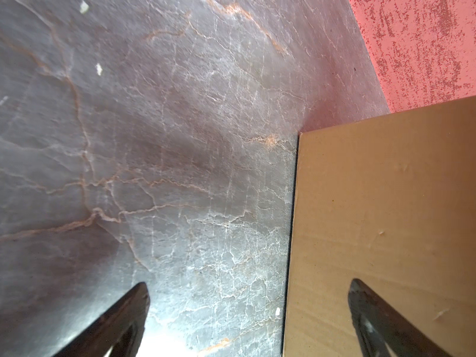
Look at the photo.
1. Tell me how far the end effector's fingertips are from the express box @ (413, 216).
Approximately 13.5 cm
